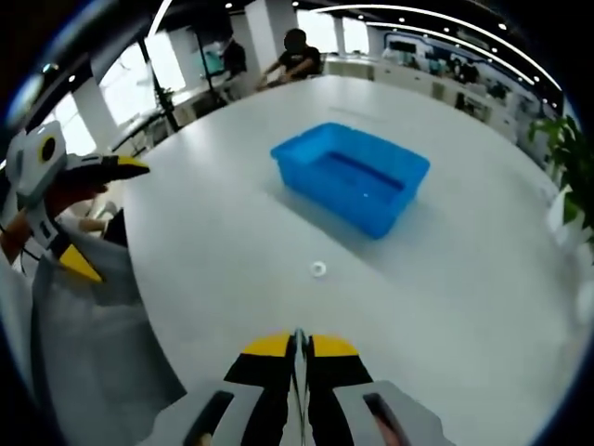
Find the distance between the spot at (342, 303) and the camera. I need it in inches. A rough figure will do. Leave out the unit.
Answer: 7
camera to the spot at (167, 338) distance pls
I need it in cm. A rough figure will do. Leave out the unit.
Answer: 16
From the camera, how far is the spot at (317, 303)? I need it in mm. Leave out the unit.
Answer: 169
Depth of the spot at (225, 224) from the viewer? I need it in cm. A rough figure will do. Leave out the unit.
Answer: 24
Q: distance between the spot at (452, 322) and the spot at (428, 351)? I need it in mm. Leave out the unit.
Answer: 40
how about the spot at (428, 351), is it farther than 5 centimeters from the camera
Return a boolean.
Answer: True
